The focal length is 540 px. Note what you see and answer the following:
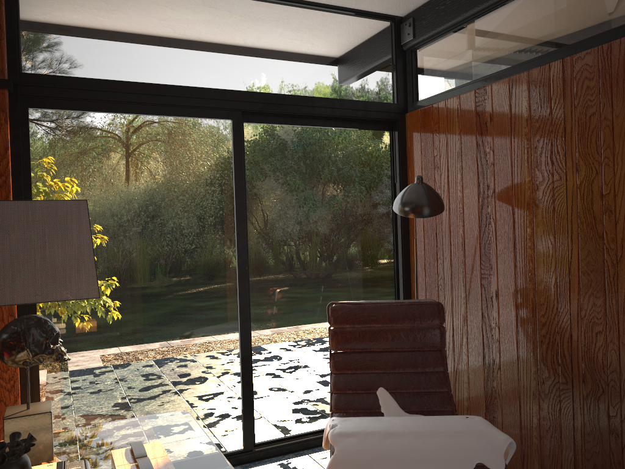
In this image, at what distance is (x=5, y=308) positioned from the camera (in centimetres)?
240

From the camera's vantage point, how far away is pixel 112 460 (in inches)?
57.5

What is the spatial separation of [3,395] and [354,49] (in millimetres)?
2600

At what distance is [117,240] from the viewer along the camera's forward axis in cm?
268

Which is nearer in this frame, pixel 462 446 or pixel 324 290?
pixel 462 446

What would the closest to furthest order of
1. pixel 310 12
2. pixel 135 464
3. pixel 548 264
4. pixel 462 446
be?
1. pixel 135 464
2. pixel 462 446
3. pixel 548 264
4. pixel 310 12

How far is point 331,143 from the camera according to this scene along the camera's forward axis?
3.26 metres

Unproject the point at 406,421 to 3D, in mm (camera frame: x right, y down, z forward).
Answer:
(344, 681, 1977)

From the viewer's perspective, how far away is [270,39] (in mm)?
3039

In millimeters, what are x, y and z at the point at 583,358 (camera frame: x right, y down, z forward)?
(1163, 531, 2326)

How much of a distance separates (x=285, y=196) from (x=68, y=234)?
68.3 inches

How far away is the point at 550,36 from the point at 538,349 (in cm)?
144

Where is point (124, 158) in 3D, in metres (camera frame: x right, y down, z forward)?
(-0.94, -0.38, 2.70)

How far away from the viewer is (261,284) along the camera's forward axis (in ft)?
10.0

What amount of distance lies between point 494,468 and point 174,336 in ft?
5.54

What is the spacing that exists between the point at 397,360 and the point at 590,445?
892 millimetres

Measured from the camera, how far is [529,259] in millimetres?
2569

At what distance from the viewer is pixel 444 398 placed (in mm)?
2514

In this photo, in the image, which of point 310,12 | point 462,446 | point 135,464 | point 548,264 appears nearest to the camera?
point 135,464

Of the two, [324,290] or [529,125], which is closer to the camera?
[529,125]

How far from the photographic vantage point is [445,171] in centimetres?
309

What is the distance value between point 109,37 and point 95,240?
1004mm

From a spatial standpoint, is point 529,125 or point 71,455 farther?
point 529,125
